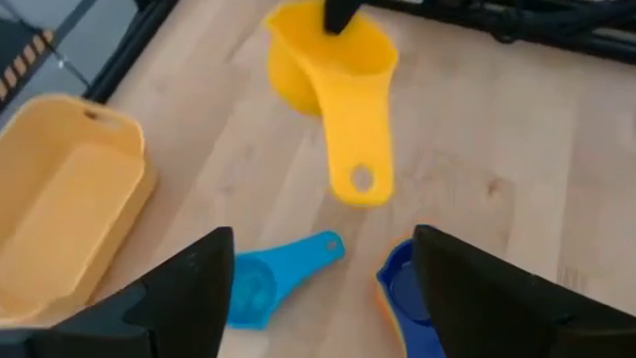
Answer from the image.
Determine whether pixel (561, 202) is positioned farther from the camera than pixel (225, 263). Write 1 for yes and 0 for no.
1
Estimate the camera's range to pixel (218, 329). (in m)
It's roughly 0.086m from the lens.
Can you estimate how far pixel (550, 113) is from pixel (225, 263) in m?
Straight line: 0.487m.
What depth does the camera see pixel (550, 113) at in m?
0.471m.
If I'm looking through this camera, how far away is pixel (300, 96) in m?
That's 0.214m.
Let me know whether pixel (609, 230) is farther from the camera than 0.8m. Write 1 for yes and 0 for no.
0
How long would a straight line from pixel (609, 230) to pixel (218, 329) be in m?
roughly 0.450m
